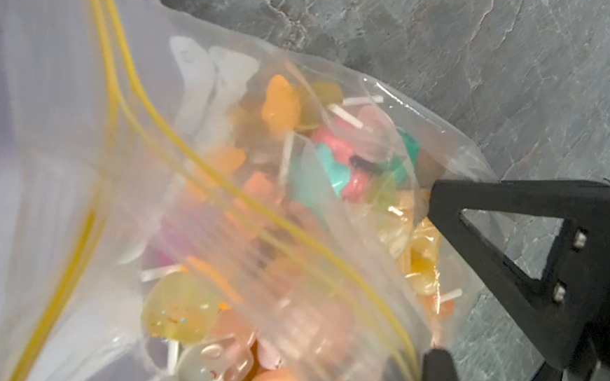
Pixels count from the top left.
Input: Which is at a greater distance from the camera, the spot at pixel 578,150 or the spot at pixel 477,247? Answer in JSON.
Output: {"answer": "spot at pixel 578,150"}
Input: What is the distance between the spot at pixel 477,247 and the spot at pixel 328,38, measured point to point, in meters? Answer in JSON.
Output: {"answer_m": 0.101}
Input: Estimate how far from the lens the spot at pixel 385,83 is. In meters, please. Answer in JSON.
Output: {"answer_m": 0.216}
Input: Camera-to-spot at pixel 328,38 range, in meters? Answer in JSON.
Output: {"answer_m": 0.197}
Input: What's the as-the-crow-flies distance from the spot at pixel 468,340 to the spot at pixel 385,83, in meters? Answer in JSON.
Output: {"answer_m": 0.155}
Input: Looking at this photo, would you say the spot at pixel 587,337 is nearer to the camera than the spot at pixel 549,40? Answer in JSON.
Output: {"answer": true}
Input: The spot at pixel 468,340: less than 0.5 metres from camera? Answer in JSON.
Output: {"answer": true}
